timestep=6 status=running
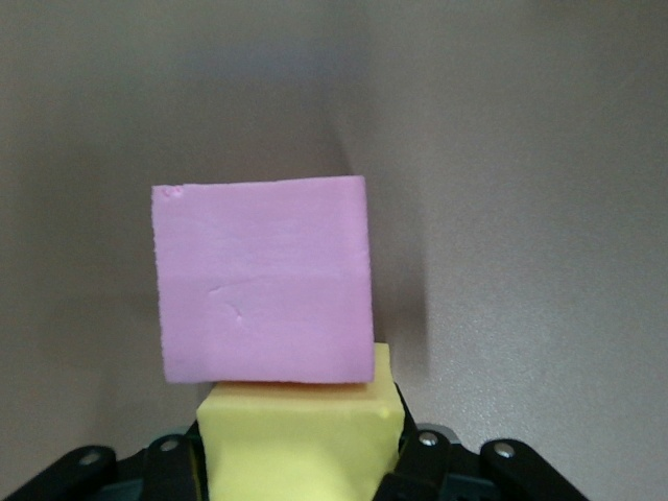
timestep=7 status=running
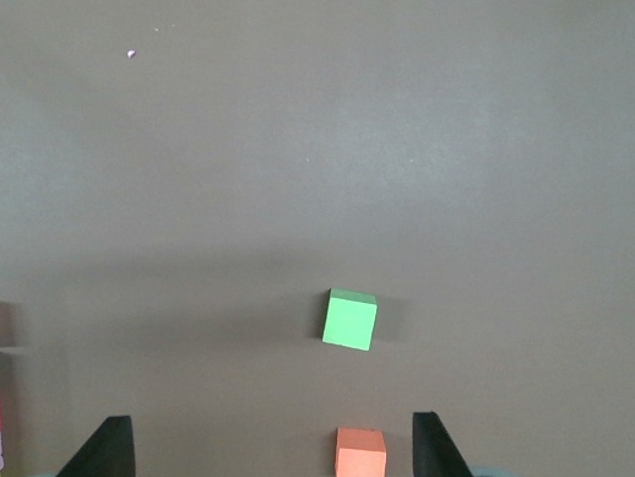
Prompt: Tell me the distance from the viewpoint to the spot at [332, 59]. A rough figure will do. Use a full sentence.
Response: The photo places the spot at [332, 59] at a depth of 62 cm.

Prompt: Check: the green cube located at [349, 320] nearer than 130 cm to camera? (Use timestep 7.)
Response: yes

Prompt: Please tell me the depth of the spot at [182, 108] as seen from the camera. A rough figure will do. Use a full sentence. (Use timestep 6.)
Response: The spot at [182, 108] lies at roughly 18 cm from the camera.

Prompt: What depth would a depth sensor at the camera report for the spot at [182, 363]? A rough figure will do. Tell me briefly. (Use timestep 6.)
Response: The spot at [182, 363] is at a depth of 12 cm.

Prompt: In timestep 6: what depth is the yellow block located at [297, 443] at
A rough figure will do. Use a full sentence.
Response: In camera coordinates, the yellow block located at [297, 443] has a depth of 11 cm.

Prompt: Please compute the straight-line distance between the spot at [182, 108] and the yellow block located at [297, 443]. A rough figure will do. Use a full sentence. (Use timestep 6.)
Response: The 3D distance between the spot at [182, 108] and the yellow block located at [297, 443] comes to 15 cm.

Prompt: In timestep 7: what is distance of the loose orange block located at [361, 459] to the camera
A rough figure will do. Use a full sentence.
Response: The z-distance from the camera to the loose orange block located at [361, 459] is 62 cm.

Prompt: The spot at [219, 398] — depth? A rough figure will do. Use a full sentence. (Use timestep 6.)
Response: From where the picture was taken, the spot at [219, 398] is about 12 cm away.

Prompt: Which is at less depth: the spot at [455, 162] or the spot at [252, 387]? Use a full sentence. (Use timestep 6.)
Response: Of the spot at [455, 162] and the spot at [252, 387], nearest the camera position is the spot at [252, 387].

